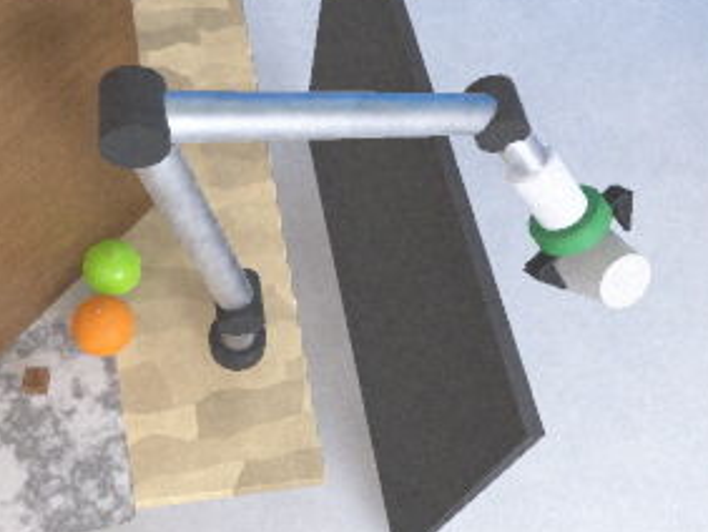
**Question:** Now find how far the cup @ (606,272) is from point (327,76). Give it in centimeters. Tell me briefly.
**Answer:** The segment joining point (327,76) and the cup @ (606,272) has a length of 90.7 cm.

**Question:** Would you say point (327,76) or point (64,224) is farther from the camera? Tell me briefly.
**Answer:** When point (327,76) and point (64,224) are compared by camera distance, the farther is point (327,76).

**Question:** What's the as-the-crow-flies distance from point (64,224) to point (109,191)? Give it in centimeters. Tell me briefly.
**Answer:** Between point (64,224) and point (109,191), the distance is 7.3 cm.

**Question:** What is the direct line distance between point (106,249) and point (146,272)? Give it in centimeters. Tell me briefly.
**Answer:** From point (106,249) to point (146,272) it is 7.8 cm.

**Question:** Give the depth of the cup @ (606,272) relative to the camera. Give it in centimeters. Tell me briefly.
**Answer:** In this image, the depth of the cup @ (606,272) is roughly 90.4 cm.

**Question:** How far does point (109,191) lie from the point of view of this shot? Give it in centimeters. Tell me briefly.
**Answer:** Point (109,191) appears at a camera distance of 93.9 cm.

**Question:** Say how far point (279,269) is from point (76,249). Give it in centimeters. Tell me briefly.
**Answer:** From point (279,269) to point (76,249) it is 26.0 cm.

